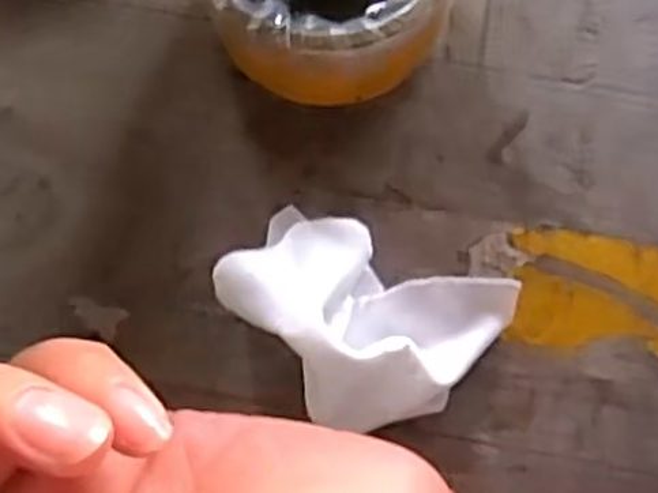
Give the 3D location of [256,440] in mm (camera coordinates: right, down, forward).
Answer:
(-15, 40, 178)

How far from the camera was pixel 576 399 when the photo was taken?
0.926 ft

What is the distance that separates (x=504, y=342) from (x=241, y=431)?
12.9 centimetres

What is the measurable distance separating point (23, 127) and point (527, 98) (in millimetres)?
175

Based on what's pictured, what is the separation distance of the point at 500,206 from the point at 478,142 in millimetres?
24

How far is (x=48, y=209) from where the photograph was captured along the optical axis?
0.966 ft

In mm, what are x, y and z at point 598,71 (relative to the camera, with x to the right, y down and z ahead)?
(94, -61, 302)

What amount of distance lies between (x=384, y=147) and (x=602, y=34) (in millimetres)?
87

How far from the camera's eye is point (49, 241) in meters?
0.293

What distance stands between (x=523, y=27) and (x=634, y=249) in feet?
0.282

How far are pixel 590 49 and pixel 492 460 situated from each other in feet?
0.478

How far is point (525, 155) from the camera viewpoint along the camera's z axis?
29.7 cm

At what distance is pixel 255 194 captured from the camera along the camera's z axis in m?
0.298

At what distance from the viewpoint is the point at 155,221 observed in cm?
29.5

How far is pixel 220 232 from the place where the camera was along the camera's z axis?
0.294m

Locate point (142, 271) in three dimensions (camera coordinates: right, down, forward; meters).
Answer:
(-0.063, 0.008, 0.291)

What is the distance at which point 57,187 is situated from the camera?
0.296m

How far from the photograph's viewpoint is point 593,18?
0.304m
